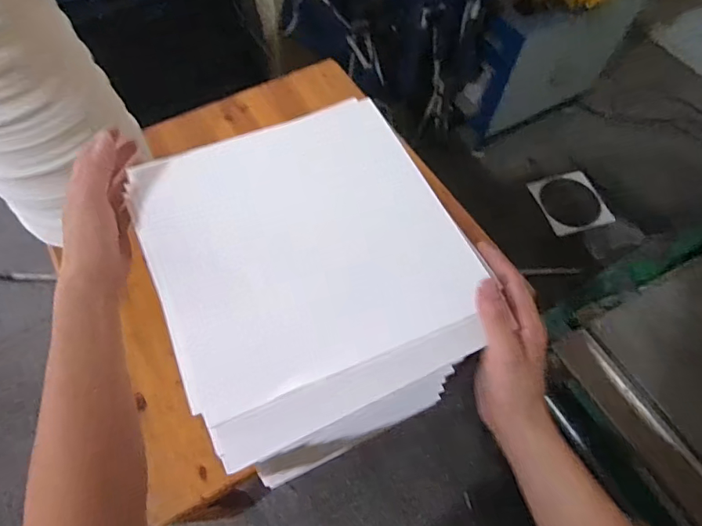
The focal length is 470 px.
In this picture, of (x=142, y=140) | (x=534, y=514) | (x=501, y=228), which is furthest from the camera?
(x=501, y=228)

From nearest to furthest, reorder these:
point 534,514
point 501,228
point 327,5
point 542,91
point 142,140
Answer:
point 534,514, point 142,140, point 327,5, point 542,91, point 501,228

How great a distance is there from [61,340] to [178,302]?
0.329ft

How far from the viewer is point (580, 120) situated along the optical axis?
2047 millimetres

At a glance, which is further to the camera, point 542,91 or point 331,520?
point 542,91

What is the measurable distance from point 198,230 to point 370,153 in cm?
18.7

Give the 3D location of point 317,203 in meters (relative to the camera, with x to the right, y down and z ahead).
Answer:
(-0.034, -0.060, 0.464)

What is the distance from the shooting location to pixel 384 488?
1.389 meters

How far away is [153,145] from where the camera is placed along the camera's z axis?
39.05 inches

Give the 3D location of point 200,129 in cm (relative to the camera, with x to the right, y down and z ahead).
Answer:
(-34.2, -30.2, 104.3)

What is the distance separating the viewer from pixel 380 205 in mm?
461

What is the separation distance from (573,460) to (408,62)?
1.493 metres

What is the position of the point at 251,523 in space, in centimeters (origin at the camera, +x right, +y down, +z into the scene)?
(-28.1, 73.5, 130.7)

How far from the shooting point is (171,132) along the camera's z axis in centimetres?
102.1

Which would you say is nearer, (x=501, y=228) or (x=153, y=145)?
(x=153, y=145)

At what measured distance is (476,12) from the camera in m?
1.417

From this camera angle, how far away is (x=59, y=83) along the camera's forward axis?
2.197 ft

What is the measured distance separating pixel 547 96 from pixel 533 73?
0.163m

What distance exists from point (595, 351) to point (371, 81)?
1141 mm

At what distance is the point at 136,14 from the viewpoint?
4.989 feet

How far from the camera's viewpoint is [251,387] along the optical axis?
37.2 cm

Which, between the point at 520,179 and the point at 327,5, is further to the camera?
the point at 520,179

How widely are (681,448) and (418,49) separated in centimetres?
137.3
